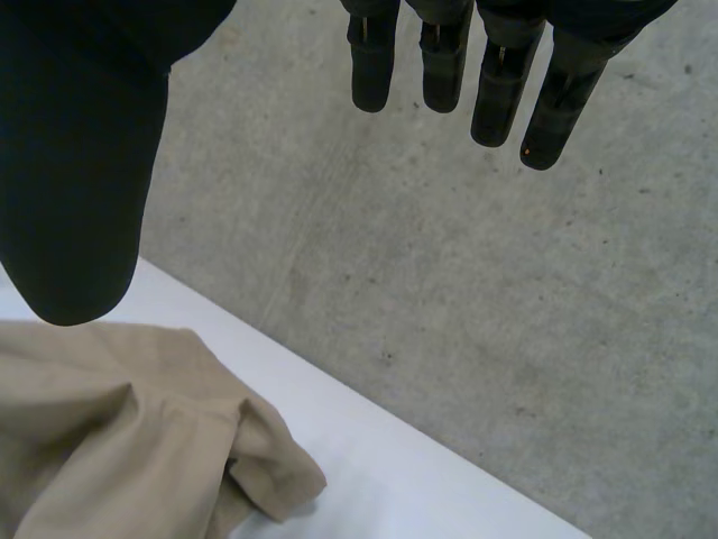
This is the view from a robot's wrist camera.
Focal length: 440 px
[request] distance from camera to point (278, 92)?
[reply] 69.0 centimetres
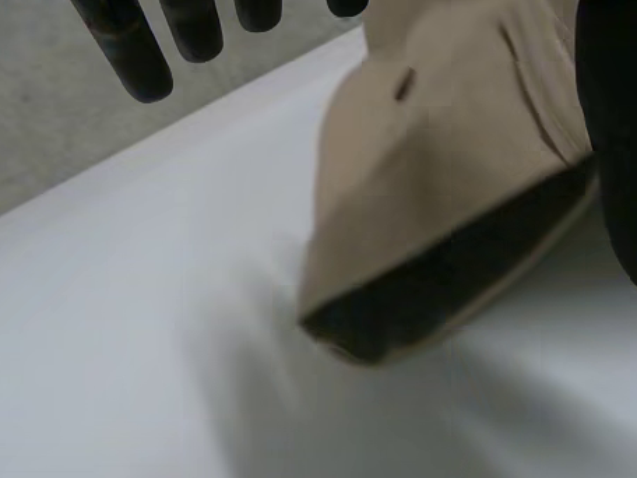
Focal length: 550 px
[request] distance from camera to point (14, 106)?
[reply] 62.3 centimetres
